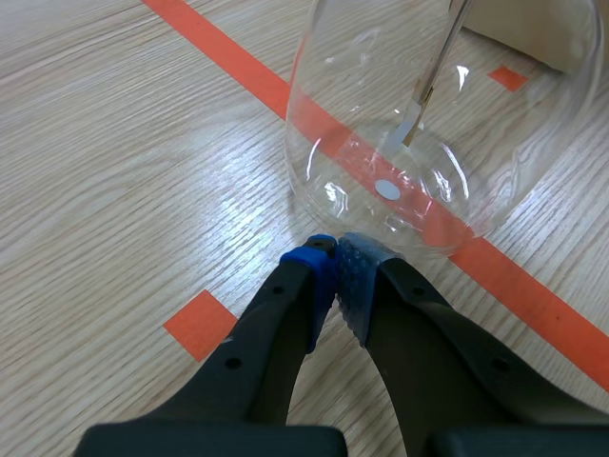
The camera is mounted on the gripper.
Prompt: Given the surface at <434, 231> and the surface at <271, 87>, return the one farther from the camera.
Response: the surface at <271, 87>

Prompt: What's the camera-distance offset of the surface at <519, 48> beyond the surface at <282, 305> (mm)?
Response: 145 mm

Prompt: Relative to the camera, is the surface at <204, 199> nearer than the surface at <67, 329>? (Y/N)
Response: N

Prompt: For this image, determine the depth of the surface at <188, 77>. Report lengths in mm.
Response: 202 mm

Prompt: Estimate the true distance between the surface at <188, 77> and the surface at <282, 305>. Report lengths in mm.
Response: 166 mm

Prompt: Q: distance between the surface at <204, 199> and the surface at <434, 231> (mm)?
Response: 102 mm

